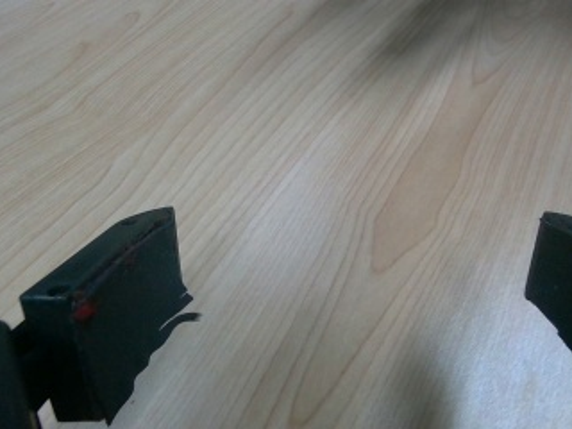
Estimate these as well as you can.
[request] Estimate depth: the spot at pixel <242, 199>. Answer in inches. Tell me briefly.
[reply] Maybe 6.7 inches.
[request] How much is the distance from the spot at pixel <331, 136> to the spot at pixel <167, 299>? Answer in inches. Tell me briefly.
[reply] About 5.0 inches, straight-line.
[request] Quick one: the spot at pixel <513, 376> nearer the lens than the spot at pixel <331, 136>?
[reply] yes
